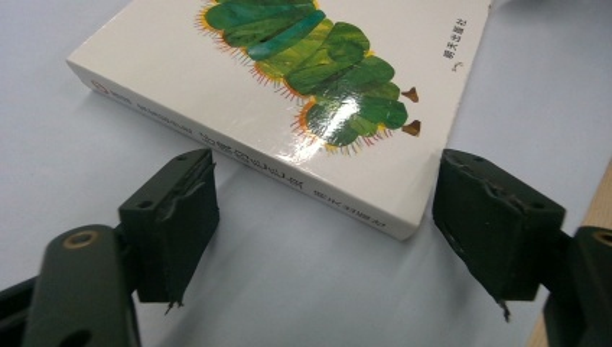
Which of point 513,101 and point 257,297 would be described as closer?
point 257,297

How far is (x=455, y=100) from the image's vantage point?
110 mm

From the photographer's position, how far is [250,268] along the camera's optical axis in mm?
96

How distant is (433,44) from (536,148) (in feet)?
0.190

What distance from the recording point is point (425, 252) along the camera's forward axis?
102 mm

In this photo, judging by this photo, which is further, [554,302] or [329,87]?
[329,87]

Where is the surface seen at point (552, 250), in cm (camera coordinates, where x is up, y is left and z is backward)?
(-1.5, -4.9, -6.2)

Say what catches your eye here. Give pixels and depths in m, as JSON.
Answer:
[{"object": "book", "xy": [303, 80], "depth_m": 0.100}]

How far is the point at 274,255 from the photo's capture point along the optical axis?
0.321 ft

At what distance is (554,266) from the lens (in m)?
0.061

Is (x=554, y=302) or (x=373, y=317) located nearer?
(x=554, y=302)

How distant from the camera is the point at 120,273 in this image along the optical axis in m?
0.050

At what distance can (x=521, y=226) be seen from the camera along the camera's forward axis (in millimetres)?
61

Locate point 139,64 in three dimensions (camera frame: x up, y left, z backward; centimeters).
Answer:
(3.5, 5.3, -9.9)

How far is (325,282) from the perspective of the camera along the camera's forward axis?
0.096m

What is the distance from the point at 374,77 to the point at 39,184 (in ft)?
0.386

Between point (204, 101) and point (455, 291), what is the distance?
0.097 meters

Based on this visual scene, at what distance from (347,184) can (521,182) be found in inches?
1.61
